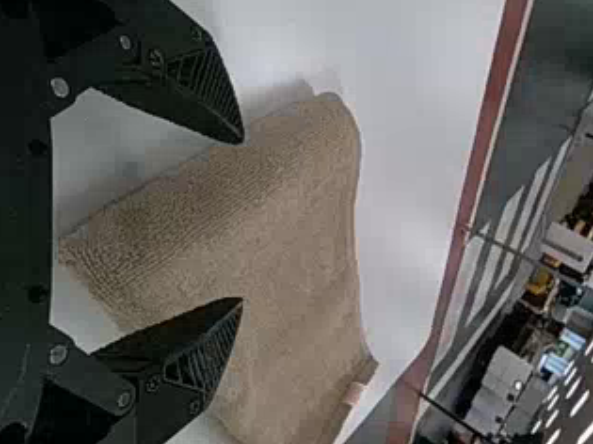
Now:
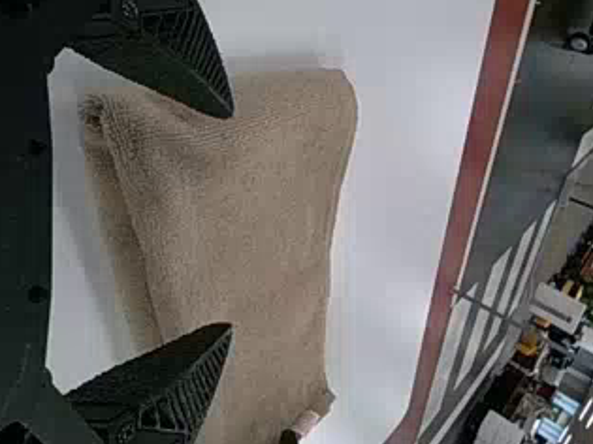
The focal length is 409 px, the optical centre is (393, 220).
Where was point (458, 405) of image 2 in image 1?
[469, 341]
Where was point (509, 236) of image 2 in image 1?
[521, 175]
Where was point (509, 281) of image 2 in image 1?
[521, 221]
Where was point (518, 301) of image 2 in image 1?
[529, 241]
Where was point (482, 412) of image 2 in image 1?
[492, 348]
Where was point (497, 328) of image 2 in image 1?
[508, 267]
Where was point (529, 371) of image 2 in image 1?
[539, 309]
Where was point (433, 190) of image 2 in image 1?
[468, 54]
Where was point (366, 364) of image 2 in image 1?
[384, 281]
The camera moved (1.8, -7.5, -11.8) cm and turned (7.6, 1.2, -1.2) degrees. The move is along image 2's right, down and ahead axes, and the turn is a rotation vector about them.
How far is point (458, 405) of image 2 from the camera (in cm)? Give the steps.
Same point in image 1: (469, 341)
Lens distortion: small
With the camera's turn undone = (469, 341) rotated by (-7.6, -1.2, 1.2) degrees = (461, 404)
Disparity in x = 461 - 458 = 3 px, too small to triangulate
Depth ≈ 652.7 cm
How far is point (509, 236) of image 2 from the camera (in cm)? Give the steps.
Same point in image 1: (521, 175)
Lens distortion: small
With the camera's turn undone = (521, 175) rotated by (-7.6, -1.2, 1.2) degrees = (511, 232)
Disparity in y = 232 - 236 = -4 px, too small to triangulate
Depth ≈ 492.0 cm
